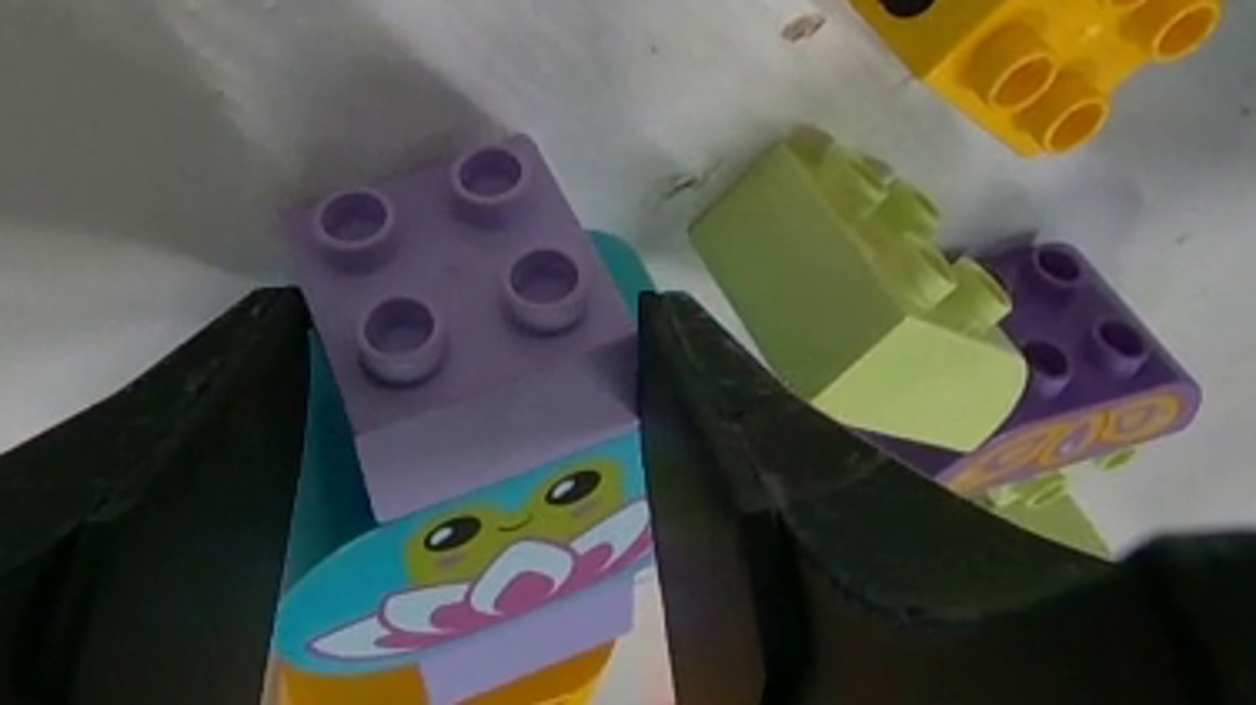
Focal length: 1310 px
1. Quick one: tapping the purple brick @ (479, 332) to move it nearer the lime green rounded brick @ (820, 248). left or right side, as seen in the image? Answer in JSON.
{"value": "left"}
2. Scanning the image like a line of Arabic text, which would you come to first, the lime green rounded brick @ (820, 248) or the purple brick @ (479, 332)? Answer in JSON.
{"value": "the lime green rounded brick"}
